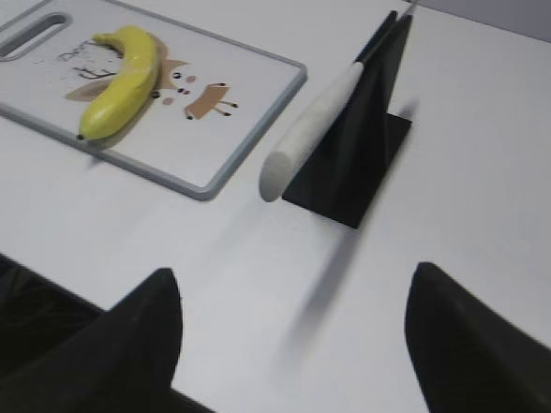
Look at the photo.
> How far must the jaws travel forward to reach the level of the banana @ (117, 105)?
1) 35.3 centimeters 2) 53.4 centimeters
1)
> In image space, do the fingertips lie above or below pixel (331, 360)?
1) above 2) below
1)
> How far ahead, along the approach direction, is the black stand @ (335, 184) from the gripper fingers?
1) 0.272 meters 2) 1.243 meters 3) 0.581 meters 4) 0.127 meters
1)
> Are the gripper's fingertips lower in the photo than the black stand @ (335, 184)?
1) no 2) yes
2)
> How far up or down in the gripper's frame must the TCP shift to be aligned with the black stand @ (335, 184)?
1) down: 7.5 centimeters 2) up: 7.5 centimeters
1)
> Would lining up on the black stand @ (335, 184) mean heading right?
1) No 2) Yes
2)
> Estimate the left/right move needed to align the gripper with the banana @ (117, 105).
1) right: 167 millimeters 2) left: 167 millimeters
2)
